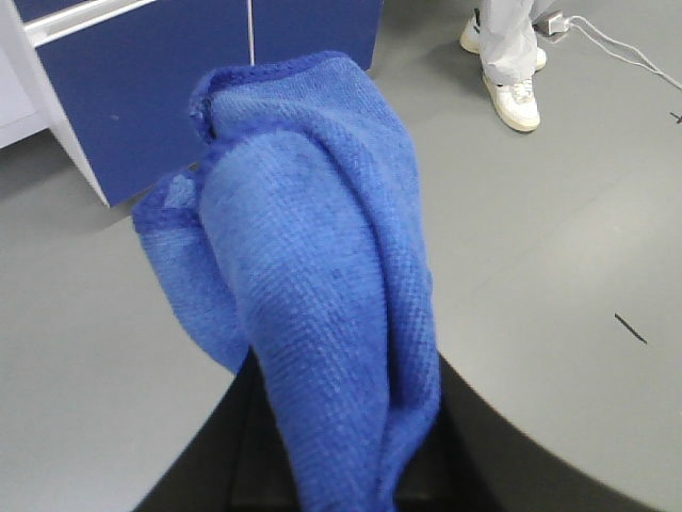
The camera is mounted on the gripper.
Question: Which is farther from the spot the photo was taken from, the spot at pixel (444,96) or the spot at pixel (173,236)?
(A) the spot at pixel (173,236)
(B) the spot at pixel (444,96)
Answer: (B)

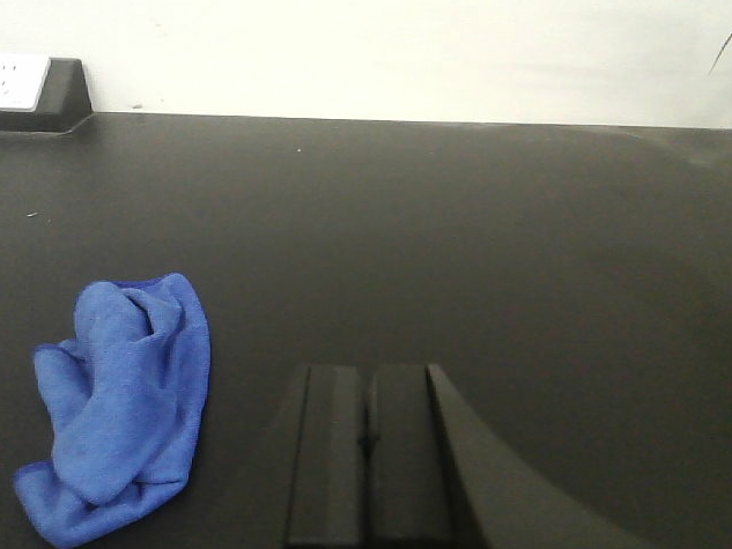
Question: Which is farther from the spot the photo was taken from, the spot at pixel (204,130) or the spot at pixel (297,225)?
(A) the spot at pixel (297,225)
(B) the spot at pixel (204,130)
Answer: (B)

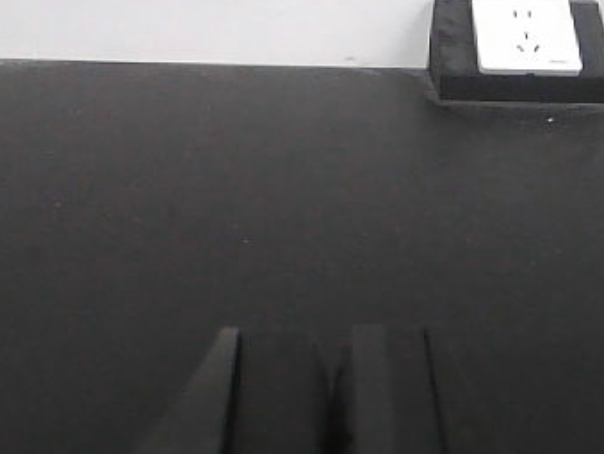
Question: Which is farther from the spot the photo was taken from, the spot at pixel (522,132) or the spot at pixel (424,210)?
(A) the spot at pixel (424,210)
(B) the spot at pixel (522,132)
Answer: (B)

